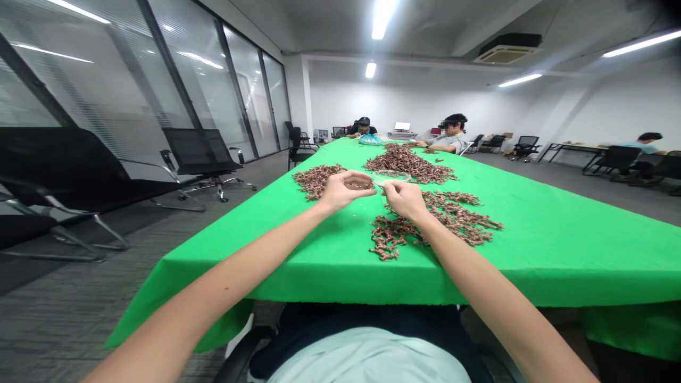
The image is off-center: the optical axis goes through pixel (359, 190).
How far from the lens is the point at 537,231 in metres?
0.39

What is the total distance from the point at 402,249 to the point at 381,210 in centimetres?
16.6

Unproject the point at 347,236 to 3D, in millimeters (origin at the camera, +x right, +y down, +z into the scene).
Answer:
(-24, 125, 347)

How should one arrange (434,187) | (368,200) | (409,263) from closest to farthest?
(409,263) → (368,200) → (434,187)

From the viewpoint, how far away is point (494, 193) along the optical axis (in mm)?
643

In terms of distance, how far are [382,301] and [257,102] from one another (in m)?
7.46

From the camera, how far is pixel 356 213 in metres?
0.44

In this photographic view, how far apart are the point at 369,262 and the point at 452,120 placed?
2.20 meters

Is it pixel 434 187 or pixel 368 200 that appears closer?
pixel 368 200

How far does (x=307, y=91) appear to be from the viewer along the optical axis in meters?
4.29

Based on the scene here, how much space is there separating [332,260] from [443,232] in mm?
204

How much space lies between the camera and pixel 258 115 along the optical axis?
5760 mm

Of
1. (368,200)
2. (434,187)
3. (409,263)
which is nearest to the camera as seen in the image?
(409,263)

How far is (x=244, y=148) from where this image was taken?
3691mm

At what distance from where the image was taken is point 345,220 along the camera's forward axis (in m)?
0.41

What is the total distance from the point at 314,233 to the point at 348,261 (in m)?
0.10

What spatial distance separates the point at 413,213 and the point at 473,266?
135 millimetres

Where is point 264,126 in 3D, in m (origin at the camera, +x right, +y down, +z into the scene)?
(-3.224, -2.918, 5.745)

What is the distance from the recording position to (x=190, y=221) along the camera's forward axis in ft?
4.82

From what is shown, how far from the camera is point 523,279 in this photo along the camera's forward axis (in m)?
0.30

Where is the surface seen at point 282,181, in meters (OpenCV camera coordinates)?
(-0.284, -0.044, 0.624)
